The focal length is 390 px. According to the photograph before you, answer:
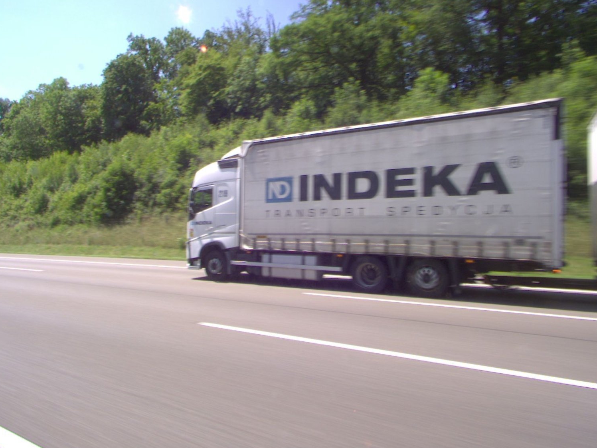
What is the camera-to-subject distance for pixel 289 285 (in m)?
11.1

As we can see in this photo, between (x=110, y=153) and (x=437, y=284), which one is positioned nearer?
(x=437, y=284)

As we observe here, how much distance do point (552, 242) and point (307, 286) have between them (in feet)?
18.8

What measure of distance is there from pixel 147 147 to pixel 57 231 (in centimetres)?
1161

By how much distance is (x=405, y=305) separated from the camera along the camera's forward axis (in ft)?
26.9

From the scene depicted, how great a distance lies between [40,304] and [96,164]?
37897mm

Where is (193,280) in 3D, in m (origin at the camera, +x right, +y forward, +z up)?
(-3.29, 12.12, -1.70)

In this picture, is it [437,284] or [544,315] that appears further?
[437,284]

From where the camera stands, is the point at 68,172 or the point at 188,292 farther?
the point at 68,172

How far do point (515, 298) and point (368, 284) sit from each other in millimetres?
3688

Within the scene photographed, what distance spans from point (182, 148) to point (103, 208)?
27.7ft

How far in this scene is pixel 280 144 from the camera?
10.9 m

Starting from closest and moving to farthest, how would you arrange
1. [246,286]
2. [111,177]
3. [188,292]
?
[188,292] < [246,286] < [111,177]

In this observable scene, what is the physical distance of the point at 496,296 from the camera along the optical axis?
948 centimetres

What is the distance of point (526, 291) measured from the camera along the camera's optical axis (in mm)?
8663

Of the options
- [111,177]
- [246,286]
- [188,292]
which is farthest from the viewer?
[111,177]

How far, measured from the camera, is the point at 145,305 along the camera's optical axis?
785 centimetres

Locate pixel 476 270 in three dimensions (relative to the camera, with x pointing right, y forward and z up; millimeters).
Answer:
(4081, 9243, -1022)

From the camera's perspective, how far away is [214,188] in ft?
39.6

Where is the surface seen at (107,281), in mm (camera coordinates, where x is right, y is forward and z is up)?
(-5908, 11783, -1717)

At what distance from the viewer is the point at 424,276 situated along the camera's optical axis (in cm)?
905

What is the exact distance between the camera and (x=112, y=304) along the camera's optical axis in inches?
319

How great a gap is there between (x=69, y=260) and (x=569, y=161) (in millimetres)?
22561
